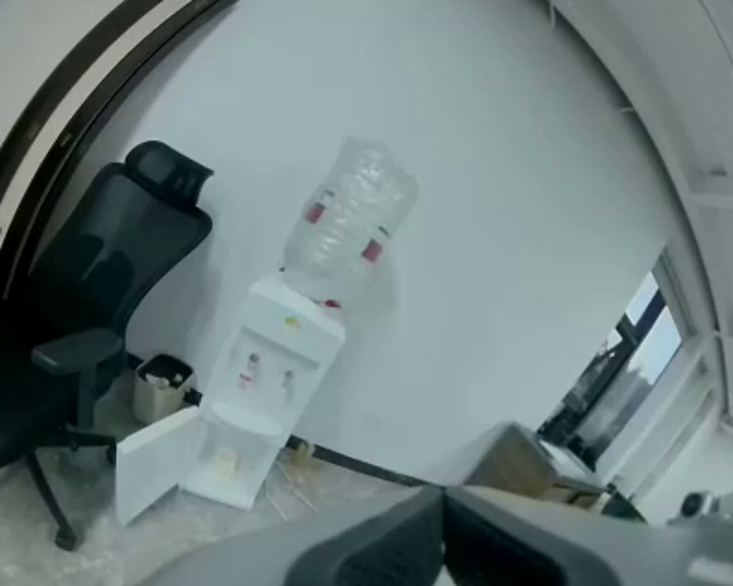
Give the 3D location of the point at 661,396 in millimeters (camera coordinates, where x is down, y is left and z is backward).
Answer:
(1003, -3259, -1880)

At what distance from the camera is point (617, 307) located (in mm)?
1391

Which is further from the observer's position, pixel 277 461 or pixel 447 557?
pixel 277 461

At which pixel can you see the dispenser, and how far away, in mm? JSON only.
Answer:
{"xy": [272, 372], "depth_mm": 778}

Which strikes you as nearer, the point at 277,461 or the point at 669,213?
the point at 277,461

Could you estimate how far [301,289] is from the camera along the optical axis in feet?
2.69

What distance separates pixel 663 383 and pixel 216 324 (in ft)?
13.48

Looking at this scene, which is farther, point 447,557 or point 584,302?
point 584,302

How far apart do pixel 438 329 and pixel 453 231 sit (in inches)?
17.94

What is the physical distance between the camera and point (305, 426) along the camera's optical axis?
1.27 metres

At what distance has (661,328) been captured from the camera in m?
1.87

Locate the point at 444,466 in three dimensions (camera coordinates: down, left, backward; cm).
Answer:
(104.4, -44.2, -141.7)

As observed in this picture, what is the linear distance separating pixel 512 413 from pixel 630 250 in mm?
1335

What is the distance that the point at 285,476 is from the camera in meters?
1.10

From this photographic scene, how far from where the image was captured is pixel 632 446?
189.1 centimetres

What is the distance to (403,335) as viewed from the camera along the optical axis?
1.26 meters

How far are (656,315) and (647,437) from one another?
1594 millimetres

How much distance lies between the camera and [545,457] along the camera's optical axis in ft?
3.47
